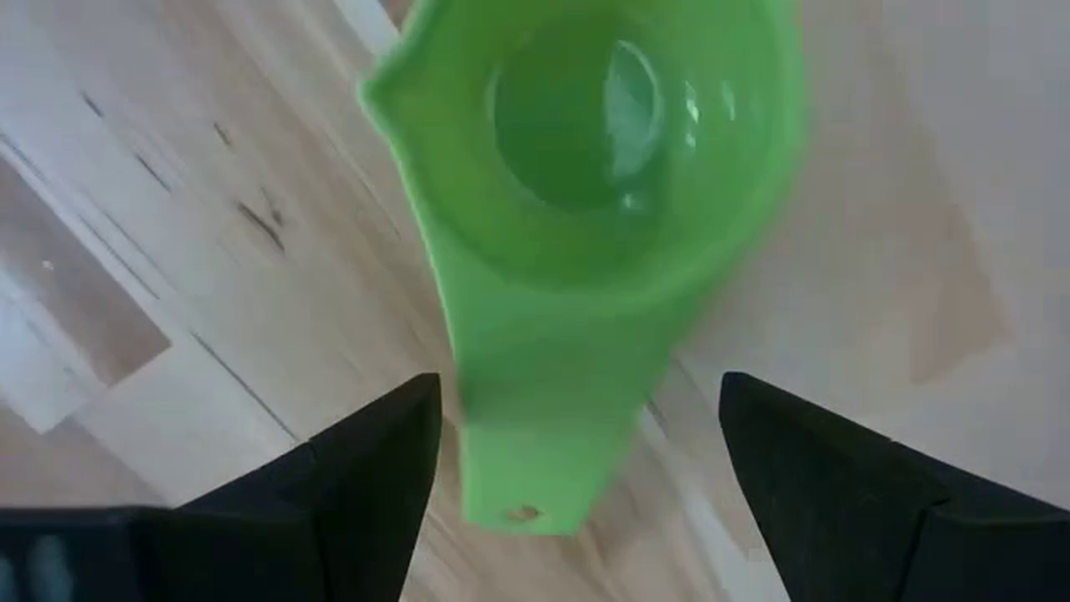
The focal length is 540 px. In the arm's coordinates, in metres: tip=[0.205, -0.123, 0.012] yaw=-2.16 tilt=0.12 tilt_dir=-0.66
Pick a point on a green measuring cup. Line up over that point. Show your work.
Green measuring cup: at (589, 119)
Going straight down, the gripper lands at: (586, 390)
Offset right in the image ~ 0.001 m
Offset up in the image ~ 0.056 m
Image right, in the arm's axes = (cos(yaw), sin(yaw)) = (cos(-2.16), sin(-2.16)) = (-0.556, -0.831)
Image up, in the arm's axes = (-sin(yaw), cos(yaw)) = (0.831, -0.556)
Move = offset right * image right + offset up * image up = 0.001 * (-0.556, -0.831) + 0.056 * (0.831, -0.556) = (0.046, -0.032) m
Target = tip + move = (0.205, -0.123) + (0.046, -0.032) = (0.251, -0.155) m
Length of the move = sqrt(0.046**2 + (-0.032)**2) = 0.056 m
Already lined up (within 0.02 m)? 0.056 >= 0.02, so no
